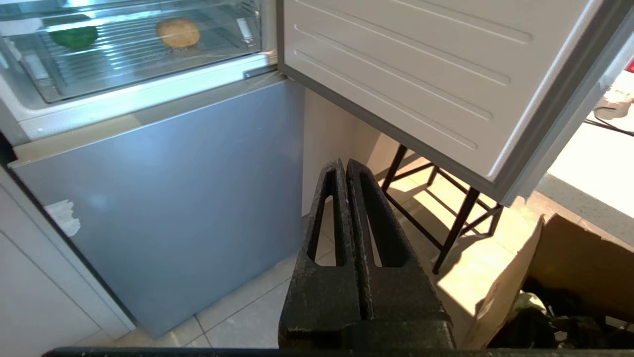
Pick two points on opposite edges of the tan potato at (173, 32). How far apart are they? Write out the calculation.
True size ≈ 8.0 cm
Edges: (157, 32), (199, 32)
Size in the image = 199 − 157 = 42 px
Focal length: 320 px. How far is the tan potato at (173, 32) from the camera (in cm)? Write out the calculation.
Depth = focal length × true size / size in the image = 320 × 8.0 / 42 = 61.0 cm
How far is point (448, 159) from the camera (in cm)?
52.7
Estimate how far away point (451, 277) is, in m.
1.282
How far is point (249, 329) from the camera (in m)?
1.104
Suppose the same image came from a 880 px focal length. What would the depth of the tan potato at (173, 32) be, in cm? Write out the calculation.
Depth = focal length × true size / size in the image = 880 × 8.0 / 42 = 167.6 cm
